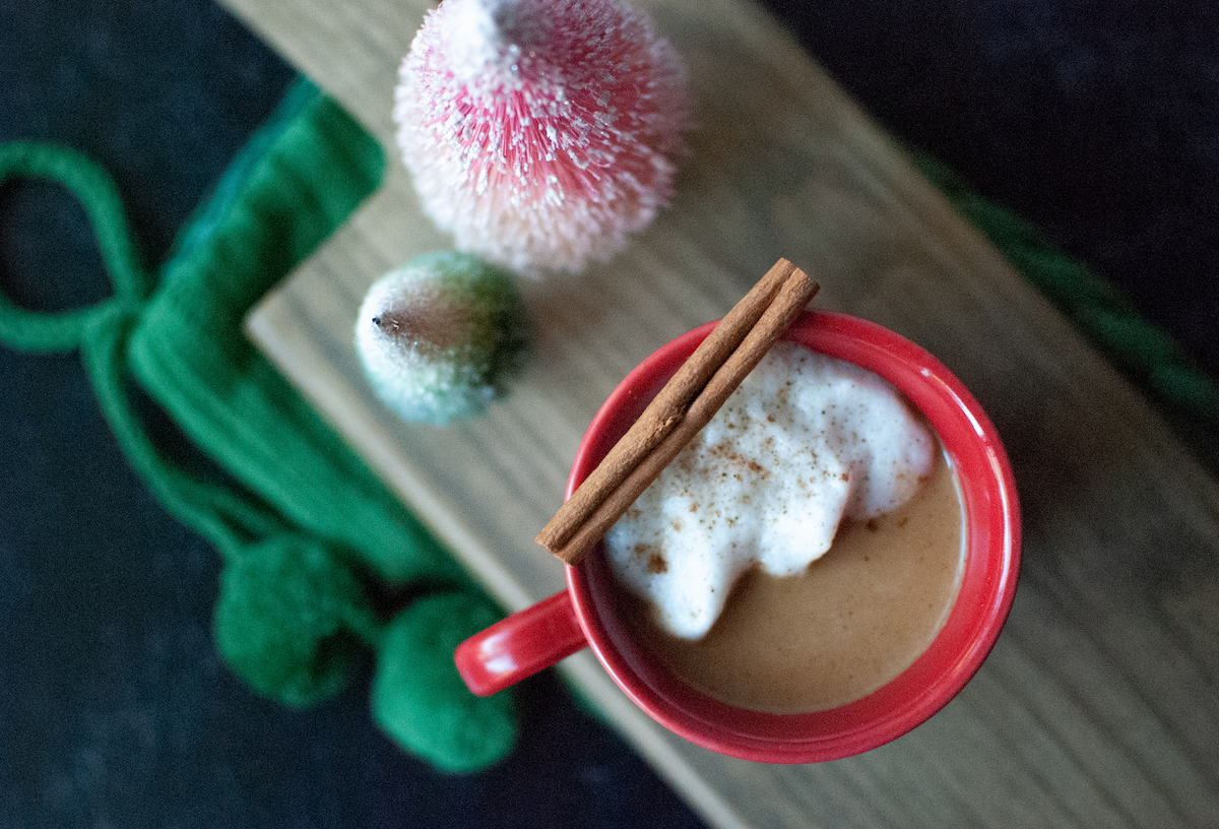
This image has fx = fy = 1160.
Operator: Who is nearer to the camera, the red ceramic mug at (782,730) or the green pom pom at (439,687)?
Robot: The red ceramic mug
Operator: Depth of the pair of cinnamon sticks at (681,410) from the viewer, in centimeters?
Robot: 22.9 cm
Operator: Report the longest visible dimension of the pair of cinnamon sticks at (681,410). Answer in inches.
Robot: 2.9 in
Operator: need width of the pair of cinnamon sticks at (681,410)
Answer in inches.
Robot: 0.4 in
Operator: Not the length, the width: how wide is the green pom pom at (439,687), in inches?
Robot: 1.6 in
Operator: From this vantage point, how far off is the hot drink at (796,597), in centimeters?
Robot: 24.4 cm
